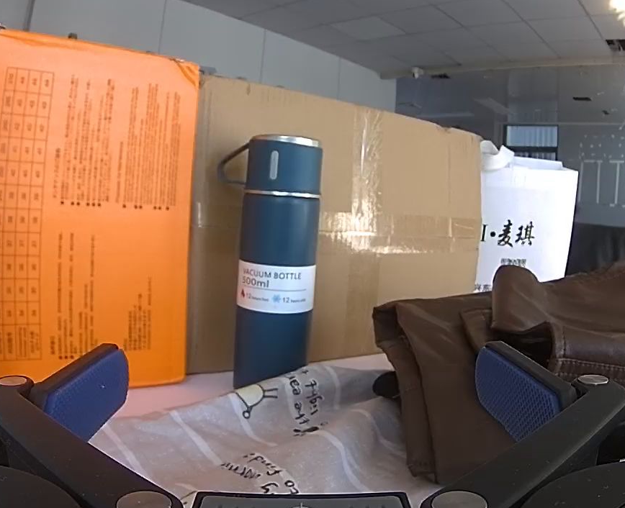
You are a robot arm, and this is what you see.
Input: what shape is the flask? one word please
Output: cylindrical
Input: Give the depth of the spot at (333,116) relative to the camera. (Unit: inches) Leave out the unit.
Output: 21.5
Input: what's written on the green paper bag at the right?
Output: the bag is white, with black chinese characters
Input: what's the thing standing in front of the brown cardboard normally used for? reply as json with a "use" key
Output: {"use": "keeping drinks hot or cold"}
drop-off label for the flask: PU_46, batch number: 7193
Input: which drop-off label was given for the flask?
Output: PU_46
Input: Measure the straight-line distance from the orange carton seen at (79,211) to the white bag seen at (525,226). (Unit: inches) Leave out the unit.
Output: 25.6
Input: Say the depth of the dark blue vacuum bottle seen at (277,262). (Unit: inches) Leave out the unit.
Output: 17.2
